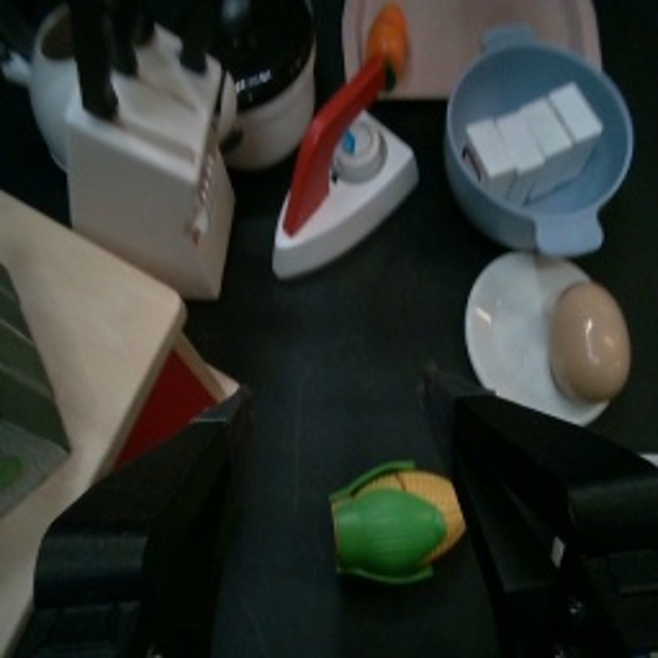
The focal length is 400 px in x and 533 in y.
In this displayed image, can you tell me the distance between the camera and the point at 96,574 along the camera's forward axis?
68mm

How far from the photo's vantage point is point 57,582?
6.8 centimetres

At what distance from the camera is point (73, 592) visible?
68 millimetres

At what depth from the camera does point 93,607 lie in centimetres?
6.8

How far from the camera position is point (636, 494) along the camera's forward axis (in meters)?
0.072
